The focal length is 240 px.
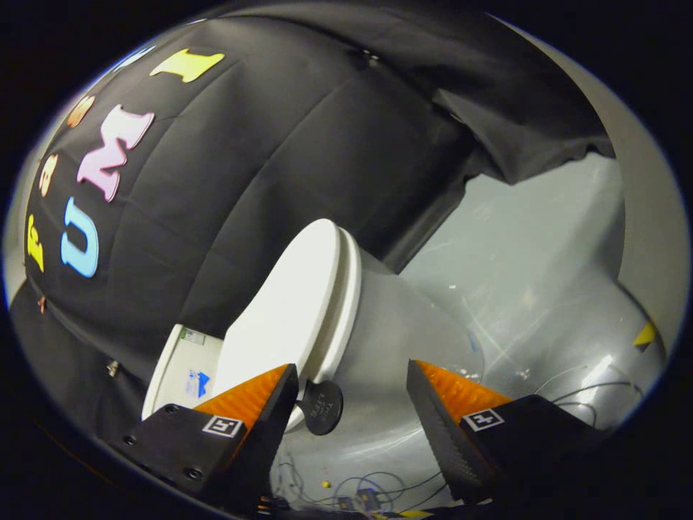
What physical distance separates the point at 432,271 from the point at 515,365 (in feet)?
1.302

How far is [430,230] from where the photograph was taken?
771 mm

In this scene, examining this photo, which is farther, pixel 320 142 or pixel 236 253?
pixel 236 253

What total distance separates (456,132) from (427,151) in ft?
0.546

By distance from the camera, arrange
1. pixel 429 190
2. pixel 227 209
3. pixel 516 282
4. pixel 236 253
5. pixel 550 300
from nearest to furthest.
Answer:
1. pixel 550 300
2. pixel 516 282
3. pixel 227 209
4. pixel 236 253
5. pixel 429 190

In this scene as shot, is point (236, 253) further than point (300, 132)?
Yes

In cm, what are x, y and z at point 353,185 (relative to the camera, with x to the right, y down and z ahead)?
(2.0, -25.2, 67.2)

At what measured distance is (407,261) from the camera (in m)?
0.798

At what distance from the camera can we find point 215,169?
54.9 centimetres

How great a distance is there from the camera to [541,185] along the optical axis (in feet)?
1.471

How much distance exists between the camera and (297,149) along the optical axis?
58.6cm

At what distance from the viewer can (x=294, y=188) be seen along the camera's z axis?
63.4 centimetres

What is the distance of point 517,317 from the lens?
367 mm

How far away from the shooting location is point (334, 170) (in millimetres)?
637

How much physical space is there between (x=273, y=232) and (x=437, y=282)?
495 millimetres

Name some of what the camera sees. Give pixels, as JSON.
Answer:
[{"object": "closed white plastic toilet lid", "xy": [287, 318]}, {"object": "white ceramic tank", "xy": [166, 383]}, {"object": "square black-and-white coded marker", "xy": [221, 426]}]

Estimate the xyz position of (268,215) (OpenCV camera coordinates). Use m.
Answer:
(-0.224, -0.148, 0.648)

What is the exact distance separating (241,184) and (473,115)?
2.480ft
